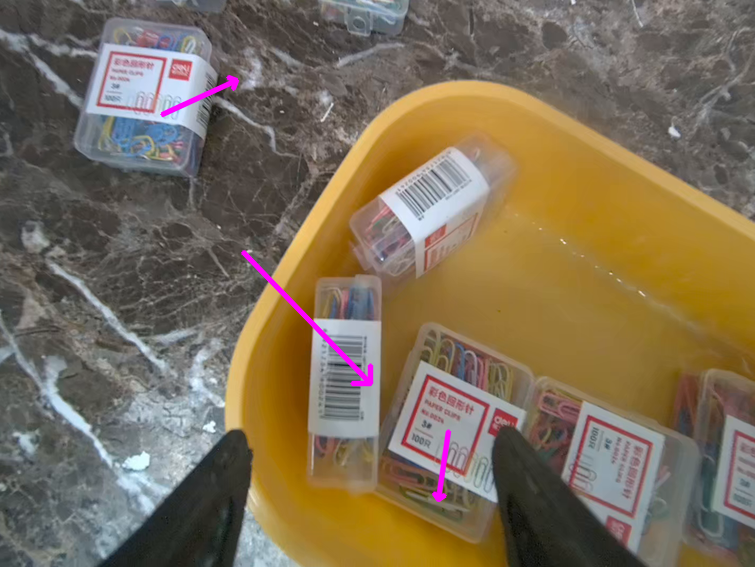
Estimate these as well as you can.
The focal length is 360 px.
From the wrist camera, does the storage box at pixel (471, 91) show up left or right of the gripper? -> right
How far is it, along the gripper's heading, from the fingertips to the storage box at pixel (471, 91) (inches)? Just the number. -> 3.2
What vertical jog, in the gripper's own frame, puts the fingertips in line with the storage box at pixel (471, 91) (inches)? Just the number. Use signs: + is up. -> 3.0
